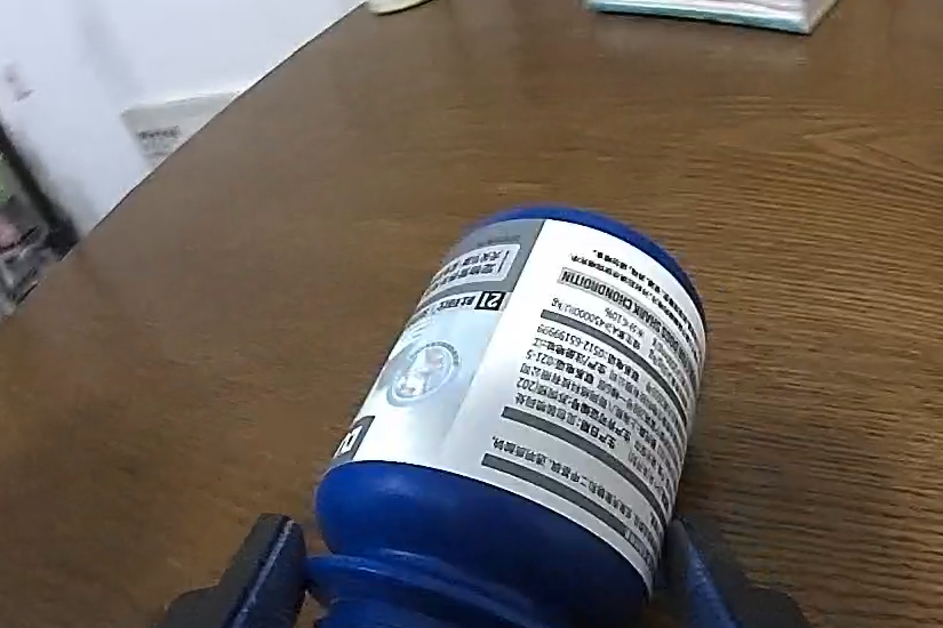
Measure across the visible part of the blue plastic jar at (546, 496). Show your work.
Real size ≈ 5.8 cm
Endpoints: (361, 401), (664, 557)
Apparent size = √((664 - 361)² + (557 - 401)²) = 341 px
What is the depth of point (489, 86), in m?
0.338
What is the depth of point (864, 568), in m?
0.130
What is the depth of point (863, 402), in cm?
15.9
